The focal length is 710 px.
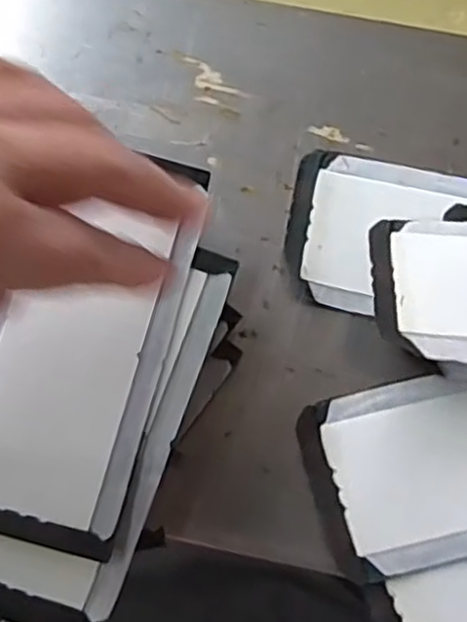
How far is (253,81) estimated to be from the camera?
1.058 feet

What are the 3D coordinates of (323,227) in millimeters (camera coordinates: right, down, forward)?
(38, -36, 306)

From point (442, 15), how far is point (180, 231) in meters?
0.170

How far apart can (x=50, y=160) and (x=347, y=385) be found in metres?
0.173

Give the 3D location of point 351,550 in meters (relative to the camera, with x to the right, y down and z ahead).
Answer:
(0.045, 0.092, 0.275)

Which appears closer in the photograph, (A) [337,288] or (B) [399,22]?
(A) [337,288]

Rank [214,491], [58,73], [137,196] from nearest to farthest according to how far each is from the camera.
[137,196] < [214,491] < [58,73]

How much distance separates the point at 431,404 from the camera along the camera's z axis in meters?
0.293

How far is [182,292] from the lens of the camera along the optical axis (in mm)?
268

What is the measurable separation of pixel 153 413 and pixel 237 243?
0.086 metres

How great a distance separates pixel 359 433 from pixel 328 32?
183 mm

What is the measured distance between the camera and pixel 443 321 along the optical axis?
275 mm

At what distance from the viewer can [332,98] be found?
0.323m

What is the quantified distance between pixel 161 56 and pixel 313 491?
203 millimetres

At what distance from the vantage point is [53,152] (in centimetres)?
16.4

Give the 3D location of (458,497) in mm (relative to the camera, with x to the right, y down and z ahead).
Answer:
(87, 73, 282)

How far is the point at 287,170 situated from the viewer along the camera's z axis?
0.314 meters

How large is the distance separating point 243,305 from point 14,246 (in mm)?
158

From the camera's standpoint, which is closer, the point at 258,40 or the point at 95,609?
the point at 95,609

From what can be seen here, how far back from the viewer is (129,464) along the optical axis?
0.258m

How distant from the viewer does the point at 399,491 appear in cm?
28.2

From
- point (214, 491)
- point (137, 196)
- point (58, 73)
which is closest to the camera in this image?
point (137, 196)
